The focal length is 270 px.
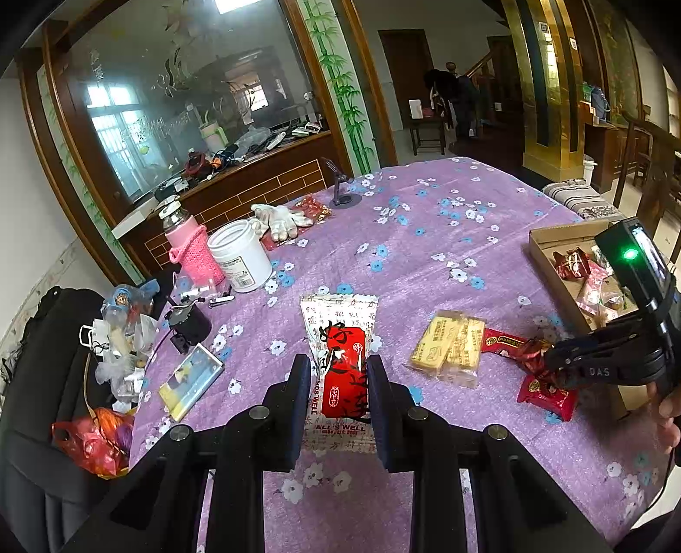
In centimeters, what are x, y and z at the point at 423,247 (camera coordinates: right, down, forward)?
(13.7, -4.9, 42.4)

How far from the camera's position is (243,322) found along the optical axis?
39.1 centimetres

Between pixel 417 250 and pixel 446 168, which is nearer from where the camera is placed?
pixel 417 250

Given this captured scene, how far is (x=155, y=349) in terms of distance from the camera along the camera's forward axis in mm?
385

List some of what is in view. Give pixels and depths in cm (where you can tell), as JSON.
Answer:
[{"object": "table", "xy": [427, 236], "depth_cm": 44.3}, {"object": "wood-framed glass partition", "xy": [175, 106]}, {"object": "dark doorway", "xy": [403, 76], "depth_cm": 349.1}, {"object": "white-and-red snack packet", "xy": [340, 362], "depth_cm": 10.8}]

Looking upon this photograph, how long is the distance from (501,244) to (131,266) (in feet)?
5.792

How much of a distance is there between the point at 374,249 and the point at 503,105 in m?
3.498

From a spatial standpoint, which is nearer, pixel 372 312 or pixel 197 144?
pixel 372 312

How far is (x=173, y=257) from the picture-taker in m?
0.440

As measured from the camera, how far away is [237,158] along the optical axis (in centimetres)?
109.1

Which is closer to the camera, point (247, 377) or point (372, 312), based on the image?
point (372, 312)

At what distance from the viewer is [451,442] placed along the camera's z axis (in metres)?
0.059

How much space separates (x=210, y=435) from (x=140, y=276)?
1696mm

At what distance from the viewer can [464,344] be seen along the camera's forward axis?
0.855 ft

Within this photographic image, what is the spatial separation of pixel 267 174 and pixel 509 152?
97.38 inches

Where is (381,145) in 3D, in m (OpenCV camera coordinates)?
(0.220, -0.700, 1.283)

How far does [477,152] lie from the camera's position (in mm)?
2491

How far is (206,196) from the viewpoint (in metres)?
1.051
